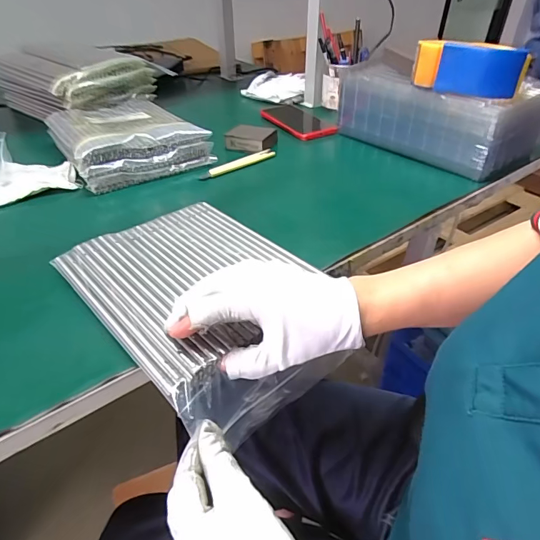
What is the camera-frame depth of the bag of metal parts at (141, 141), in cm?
65.4
